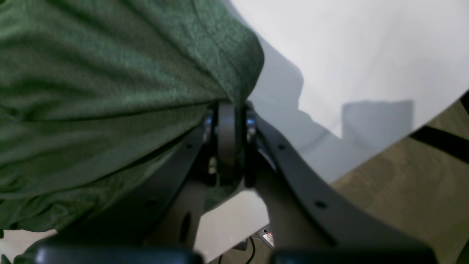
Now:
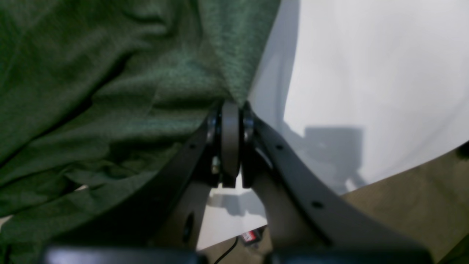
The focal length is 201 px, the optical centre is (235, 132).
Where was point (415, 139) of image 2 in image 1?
[335, 151]
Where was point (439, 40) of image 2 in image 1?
[327, 62]
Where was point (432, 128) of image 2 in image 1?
[348, 138]
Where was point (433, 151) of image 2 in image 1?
[356, 158]
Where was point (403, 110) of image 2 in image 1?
[317, 128]
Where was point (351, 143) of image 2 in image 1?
hidden
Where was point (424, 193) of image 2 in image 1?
[449, 166]
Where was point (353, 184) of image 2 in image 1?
hidden
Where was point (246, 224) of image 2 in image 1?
[215, 249]
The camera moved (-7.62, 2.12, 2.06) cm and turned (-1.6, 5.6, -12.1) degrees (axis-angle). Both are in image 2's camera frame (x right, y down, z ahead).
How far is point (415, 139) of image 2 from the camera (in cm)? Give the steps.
Match in image 1: (335, 151)
Lens distortion: small
With the camera's turn undone = (335, 151) rotated by (1.6, -5.6, 12.1) degrees = (306, 162)
Disparity in x = 306 - 415 = -109 px
Pixels from centre = 306 - 235 = 71 px
Depth = (focal length · move right - pixels from centre · move ahead) / disparity = (201 · (-7.62) - 71 · 2.06) / (-109) = (-1531.62 - 146.26) / (-109) = -1677.88 / (-109) = 15.4 cm
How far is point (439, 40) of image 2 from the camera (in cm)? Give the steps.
Match in image 1: (327, 62)
Lens distortion: small
With the camera's turn undone = (327, 62) rotated by (1.6, -5.6, 12.1) degrees = (318, 77)
Disparity in x = 318 - 439 = -121 px
Pixels from centre = 318 - 235 = 83 px
Depth = (focal length · move right - pixels from centre · move ahead) / disparity = (201 · (-7.62) - 83 · 2.06) / (-121) = (-1531.62 - 170.98) / (-121) = -1702.6 / (-121) = 14.1 cm
